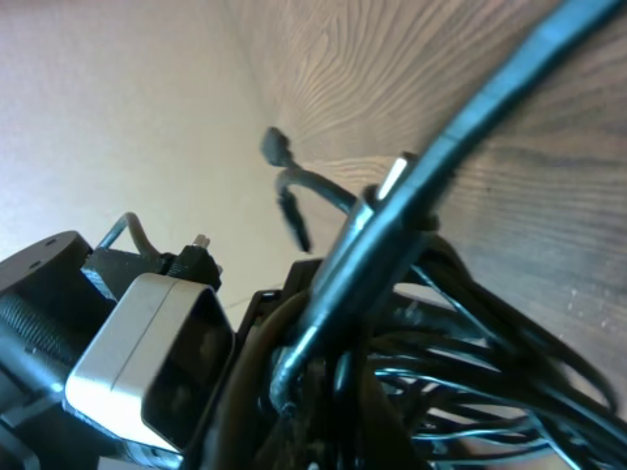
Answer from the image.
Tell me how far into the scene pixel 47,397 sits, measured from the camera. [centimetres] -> around 19.3 centimetres
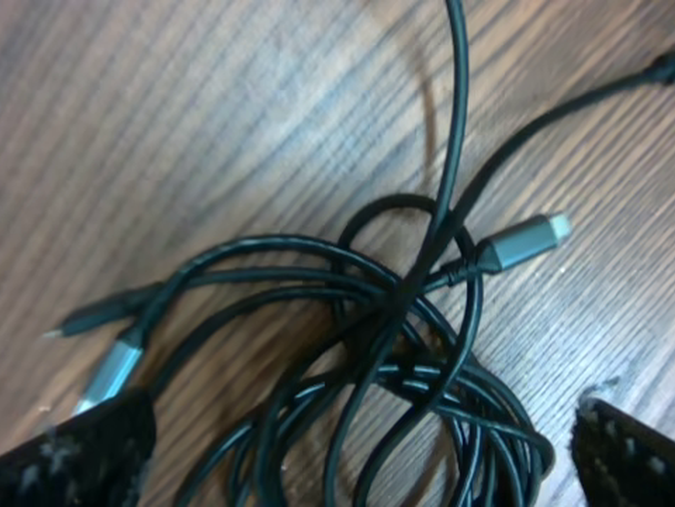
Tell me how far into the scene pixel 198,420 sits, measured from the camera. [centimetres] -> around 17.2 centimetres
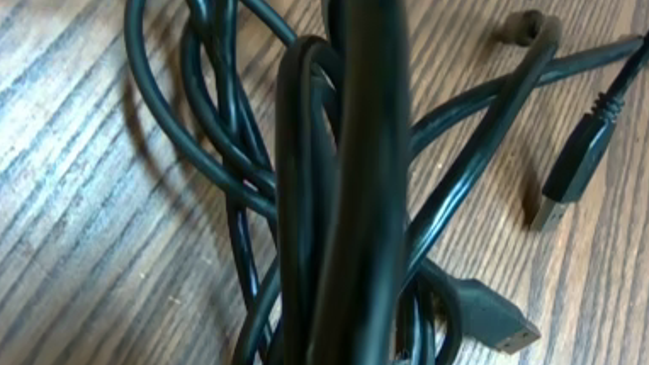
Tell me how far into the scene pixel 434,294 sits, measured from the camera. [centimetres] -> around 15.3 centimetres
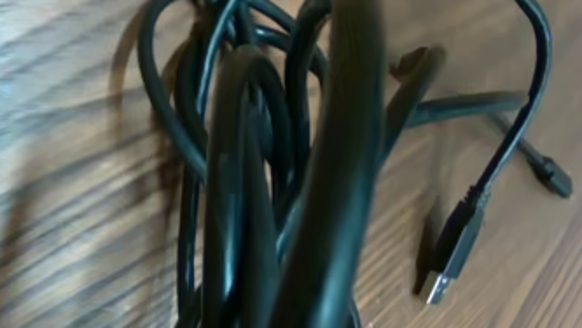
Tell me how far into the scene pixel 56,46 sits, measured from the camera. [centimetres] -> around 13.4 centimetres
